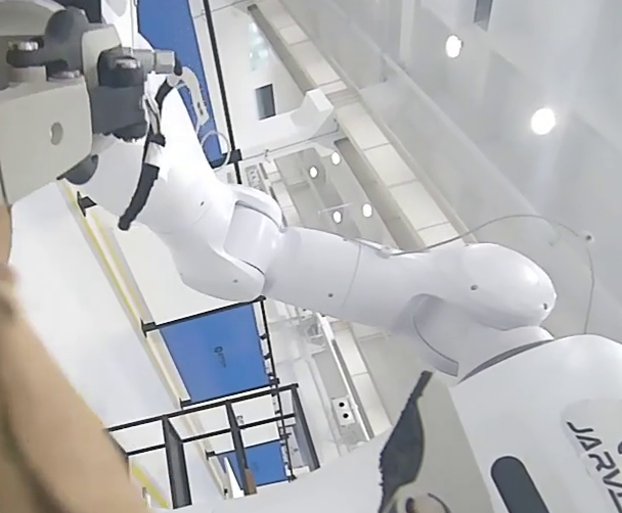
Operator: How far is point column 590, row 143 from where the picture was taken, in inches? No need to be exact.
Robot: The camera is separated from point column 590, row 143 by 176 in.
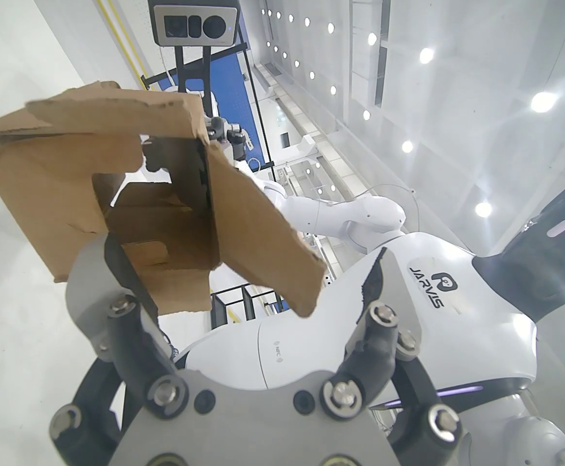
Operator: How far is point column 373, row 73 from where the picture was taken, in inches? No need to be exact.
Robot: The camera is separated from point column 373, row 73 by 170 in.
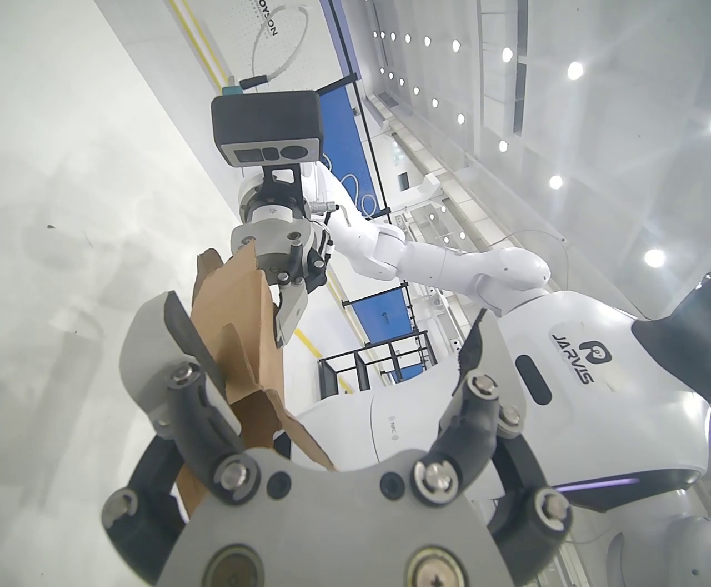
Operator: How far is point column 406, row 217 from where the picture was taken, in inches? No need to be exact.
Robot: The camera is separated from point column 406, row 217 by 244 in.
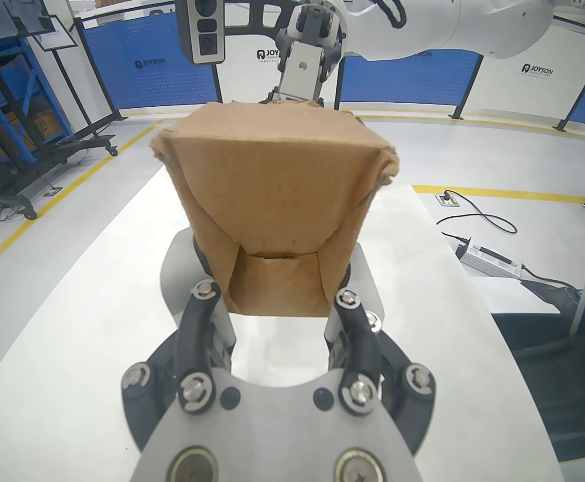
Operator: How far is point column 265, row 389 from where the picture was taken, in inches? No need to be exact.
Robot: The camera is separated from point column 265, row 389 by 2 in.
